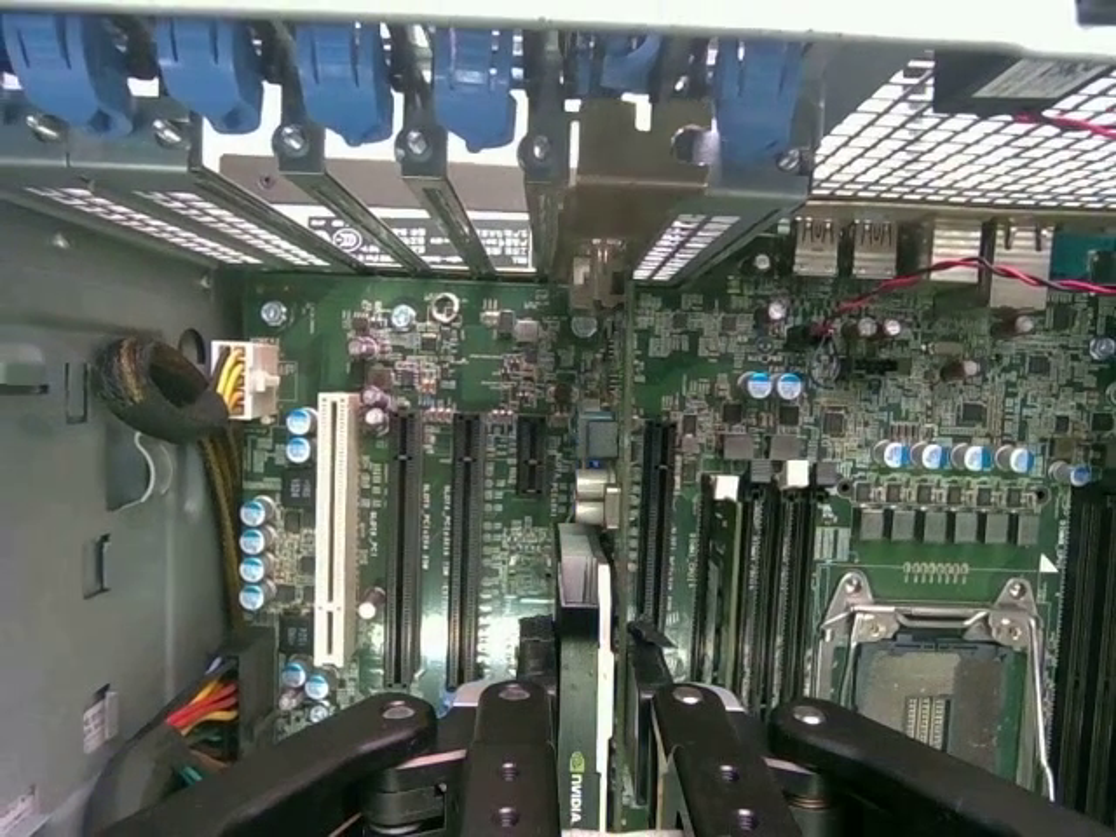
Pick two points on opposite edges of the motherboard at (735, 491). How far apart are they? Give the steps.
Actual size ≈ 27.5 cm
Edge pixels: (245, 454), (1080, 517)
Size in the image = √((1080 - 245)² + (517 - 454)²) = 837 px
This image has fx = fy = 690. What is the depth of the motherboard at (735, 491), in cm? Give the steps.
Depth = focal length · actual size / size in the image = 690 · 27.5 / 837 = 22.7 cm
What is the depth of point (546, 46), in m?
0.106
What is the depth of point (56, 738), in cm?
15.4
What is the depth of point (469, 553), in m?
0.225
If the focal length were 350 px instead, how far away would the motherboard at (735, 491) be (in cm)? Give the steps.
Depth = focal length · actual size / size in the image = 350 · 27.5 / 837 = 11.5 cm
